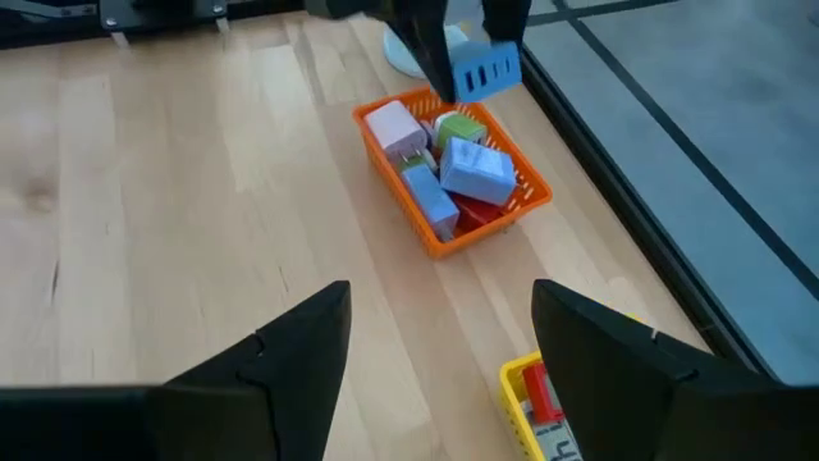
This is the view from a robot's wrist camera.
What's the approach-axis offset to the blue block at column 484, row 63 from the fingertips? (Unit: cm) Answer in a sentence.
Measured along the approach axis, the fingertips are short of the blue block at column 484, row 63 by 19.0 centimeters.
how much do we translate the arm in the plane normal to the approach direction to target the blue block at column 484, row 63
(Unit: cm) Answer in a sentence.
The horizontal and vertical correction to target the blue block at column 484, row 63 is 3.8 centimeters right and 6.1 centimeters up.
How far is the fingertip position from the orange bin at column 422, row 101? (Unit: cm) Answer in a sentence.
The distance separating the orange bin at column 422, row 101 from the fingertips is 31.9 centimeters.
